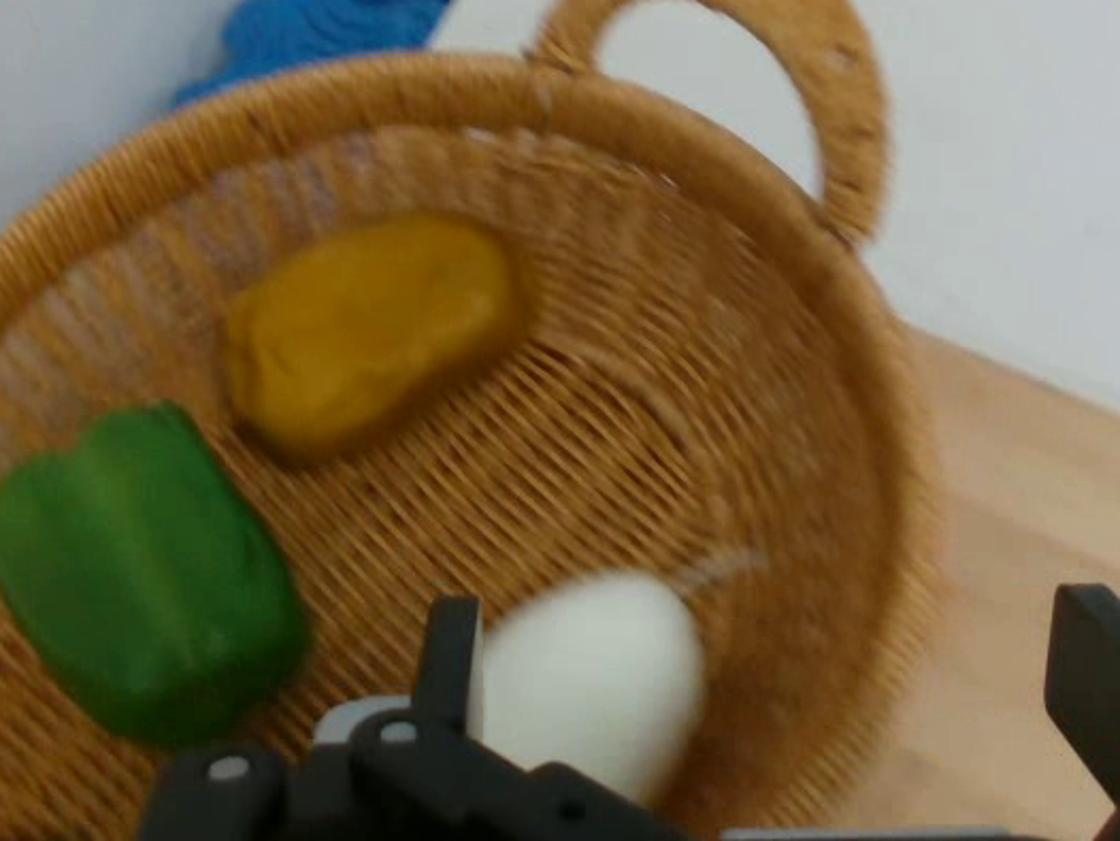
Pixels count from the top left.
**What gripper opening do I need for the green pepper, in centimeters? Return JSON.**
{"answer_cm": 6.0}

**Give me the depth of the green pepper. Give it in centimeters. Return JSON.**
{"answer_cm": 31.0}

